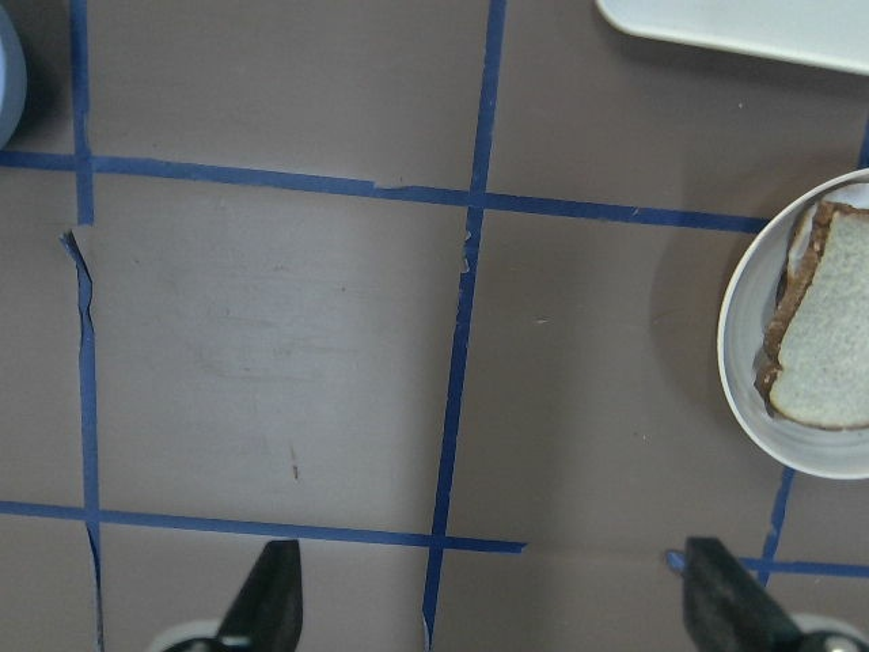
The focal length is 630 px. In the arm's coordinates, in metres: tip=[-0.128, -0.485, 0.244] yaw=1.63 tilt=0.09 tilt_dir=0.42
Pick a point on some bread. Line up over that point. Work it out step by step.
Bread: at (812, 379)
Where the gripper would land: (447, 339)
Error right in the image ≈ 0.234 m
Error up in the image ≈ -0.028 m
Image right, in the arm's axes = (cos(yaw), sin(yaw)) = (cos(1.63), sin(1.63)) = (-0.059, 0.998)
Image up, in the arm's axes = (-sin(yaw), cos(yaw)) = (-0.998, -0.059)
Move = error right × image right + error up × image up = 0.234 × (-0.059, 0.998) + (-0.028) × (-0.998, -0.059) = (0.014, 0.235) m
New position = tip + move = (-0.128, -0.485) + (0.014, 0.235) = (-0.114, -0.250) m
Length of the move = √(0.014² + 0.235²) = 0.235 m
Lined up to begin with (within 0.02 m)? 0.235 ≥ 0.02, so no
